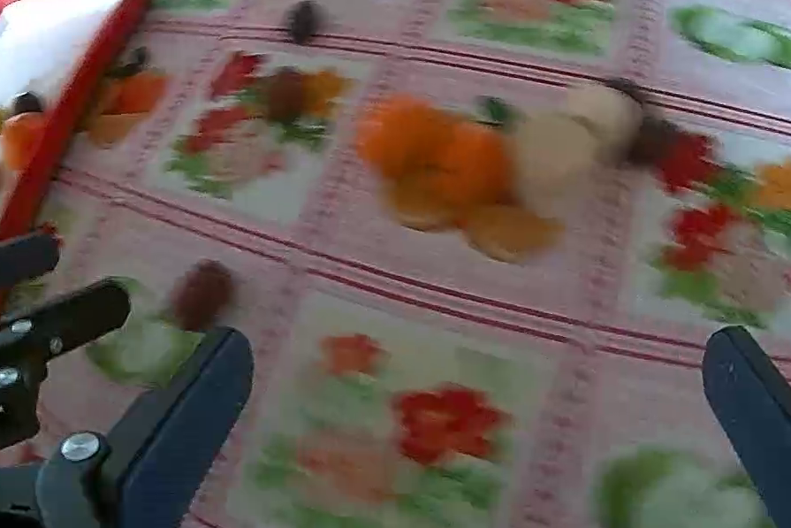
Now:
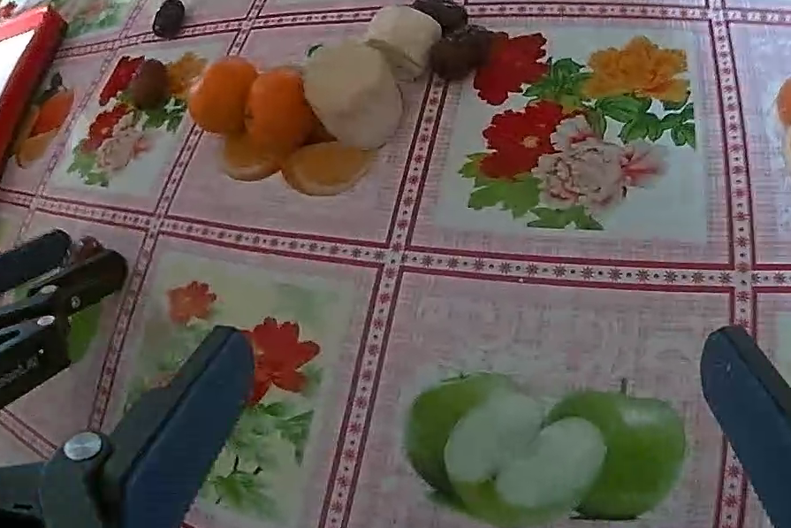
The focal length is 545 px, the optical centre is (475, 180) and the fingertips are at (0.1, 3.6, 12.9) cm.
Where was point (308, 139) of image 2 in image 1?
[491, 200]
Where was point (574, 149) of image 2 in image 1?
[743, 252]
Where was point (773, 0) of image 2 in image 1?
out of view
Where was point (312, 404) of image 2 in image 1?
[498, 470]
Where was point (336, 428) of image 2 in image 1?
[522, 493]
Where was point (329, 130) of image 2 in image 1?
[520, 196]
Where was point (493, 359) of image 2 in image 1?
[677, 436]
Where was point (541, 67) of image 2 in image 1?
[714, 169]
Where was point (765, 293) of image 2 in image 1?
out of view
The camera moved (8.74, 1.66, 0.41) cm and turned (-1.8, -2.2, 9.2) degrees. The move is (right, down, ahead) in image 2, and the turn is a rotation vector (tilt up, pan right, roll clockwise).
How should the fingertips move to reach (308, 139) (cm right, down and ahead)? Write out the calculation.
Match in image 1: (491, 200)
Lens distortion: small
With the camera's turn undone = (491, 200) rotated by (1.8, 2.2, -9.2) degrees = (514, 178)
Parallax in x = 514 - 308 = 206 px
Pixels from centre = 514 - 475 = 39 px
Depth = (focal length × move right - pixels from centre × move ahead) / parallax = (545 × 8.74 - 39 × 0.41) / 206 = (4763.3 - 15.99) / 206 = 4747.31 / 206 = 23.0 cm
Right of the camera ≈ -7.3 cm
Down from the camera ≈ -1.8 cm
From the fingertips = (right, down, depth) - fingertips = (-7.3, -1.8, 23.0) - (0.1, 3.6, 12.9) = (-7.4, -5.4, 10.1) cm
Between the fingers? no
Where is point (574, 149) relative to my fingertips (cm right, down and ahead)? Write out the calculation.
Match in image 1: (743, 252)
Lens distortion: too large to triangulate
Estimated depth ≈ 20.2 cm
Right of the camera = (x - centre x) × depth / focal length = (574 - 475) × 20.2 / 545 = 3.7 cm
Down from the camera = (y - centre y) × depth / focal length = (149 - 180) × 20.2 / 545 = -1.1 cm
From the fingertips = (right, down, depth) - fingertips = (3.7, -1.1, 20.2) - (0.1, 3.6, 12.9) = (3.6, -4.7, 7.3) cm
Between the fingers? no
